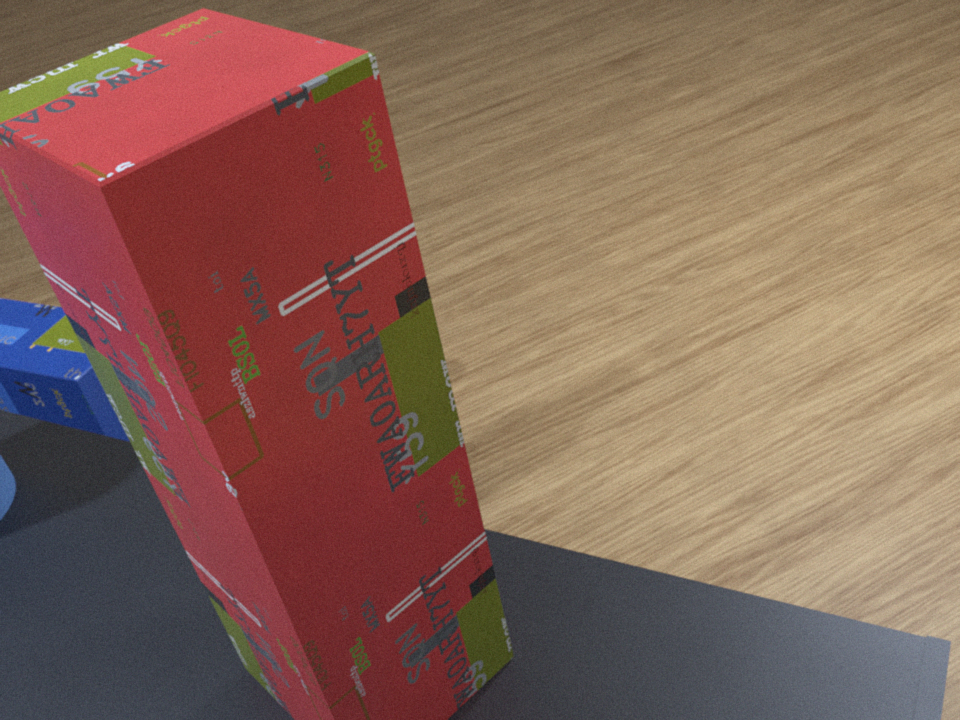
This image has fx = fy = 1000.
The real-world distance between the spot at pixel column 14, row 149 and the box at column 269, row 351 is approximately 0.07 metres.
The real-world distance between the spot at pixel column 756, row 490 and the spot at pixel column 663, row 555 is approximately 0.09 metres.
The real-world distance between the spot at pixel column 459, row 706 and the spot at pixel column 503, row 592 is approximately 0.05 metres.
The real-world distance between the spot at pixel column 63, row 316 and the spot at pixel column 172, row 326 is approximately 0.48 metres.
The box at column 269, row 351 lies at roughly 0.23 metres from the camera.
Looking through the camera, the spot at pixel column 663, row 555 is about 0.68 metres away.
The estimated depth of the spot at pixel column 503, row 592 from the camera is 0.38 metres.
